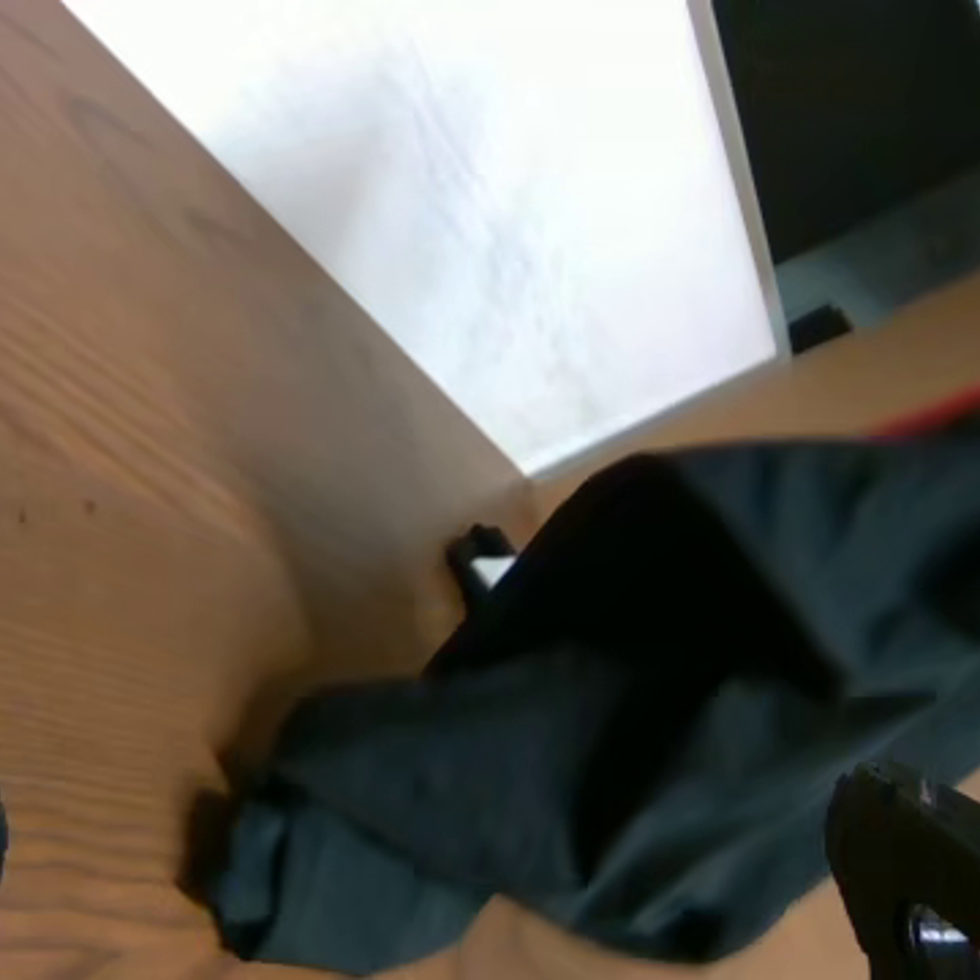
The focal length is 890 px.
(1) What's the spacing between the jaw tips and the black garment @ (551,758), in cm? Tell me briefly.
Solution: Measured at the fingertips, my distance to the black garment @ (551,758) is 22 cm.
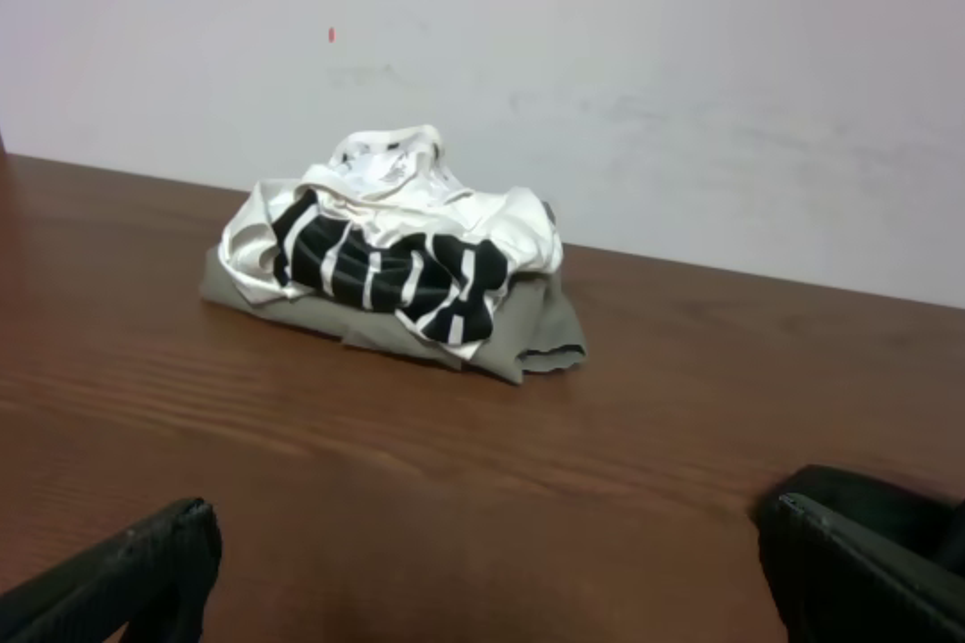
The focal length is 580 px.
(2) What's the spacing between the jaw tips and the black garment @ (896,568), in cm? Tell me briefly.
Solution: Measured at the fingertips, my distance to the black garment @ (896,568) is 6 cm.
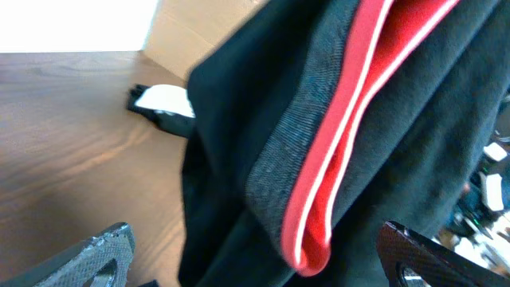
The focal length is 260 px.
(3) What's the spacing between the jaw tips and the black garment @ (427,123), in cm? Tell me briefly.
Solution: Measured at the fingertips, my distance to the black garment @ (427,123) is 10 cm.
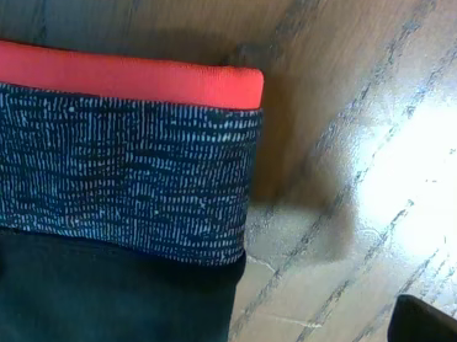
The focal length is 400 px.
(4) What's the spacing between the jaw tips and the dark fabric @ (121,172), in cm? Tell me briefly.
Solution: Measured at the fingertips, my distance to the dark fabric @ (121,172) is 4 cm.
